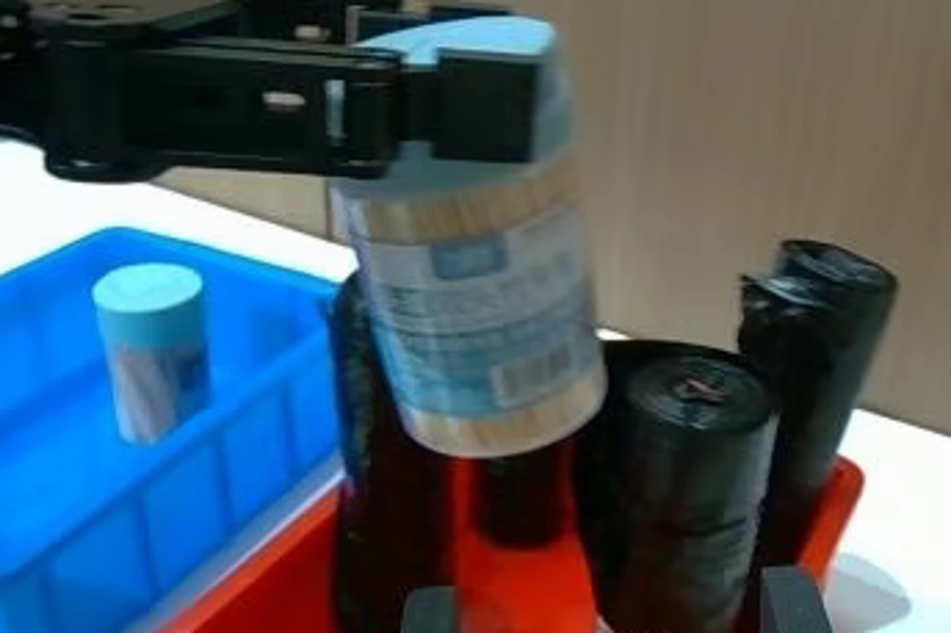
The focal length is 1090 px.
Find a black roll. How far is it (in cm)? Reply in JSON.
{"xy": [391, 537], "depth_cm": 38.0}
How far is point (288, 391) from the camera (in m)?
0.49
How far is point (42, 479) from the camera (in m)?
0.51
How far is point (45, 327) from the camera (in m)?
0.56
